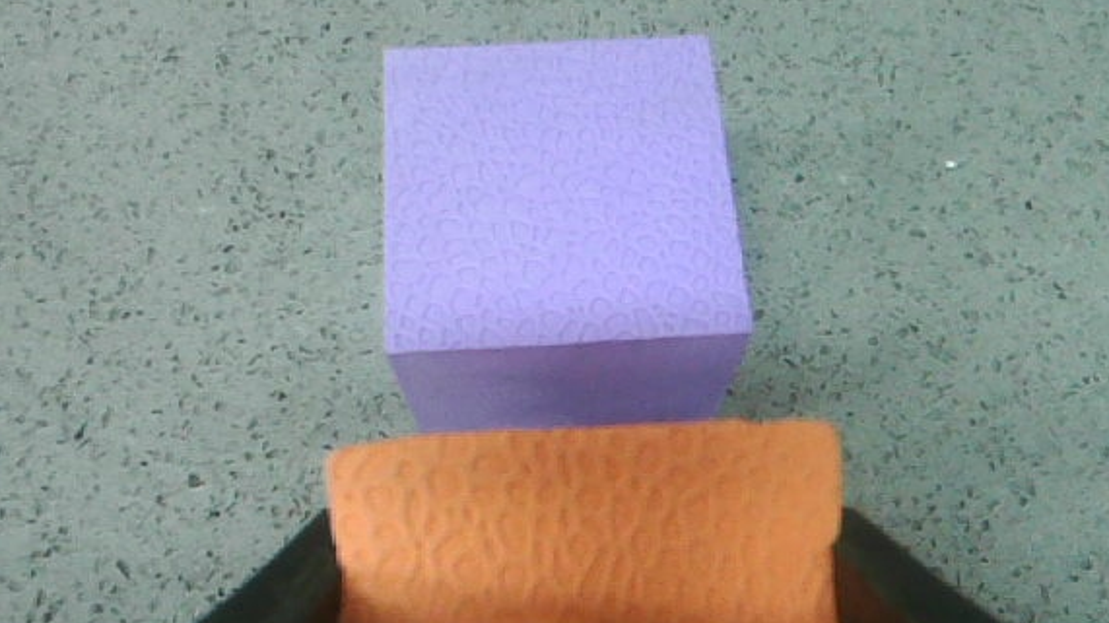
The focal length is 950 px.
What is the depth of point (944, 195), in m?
0.235
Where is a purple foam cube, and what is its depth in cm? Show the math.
Location: (566, 268)
Endpoints: (385, 241), (736, 226)
Size in pixels = sqrt((736 - 385)**2 + (241 - 226)**2) = 351 px
Actual size ~ 6.0 cm
Distance = focal length * actual size / size in pixels = 950 * 6.0 / 351 = 16.2 cm
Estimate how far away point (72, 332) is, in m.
0.217
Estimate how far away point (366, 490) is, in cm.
10.0
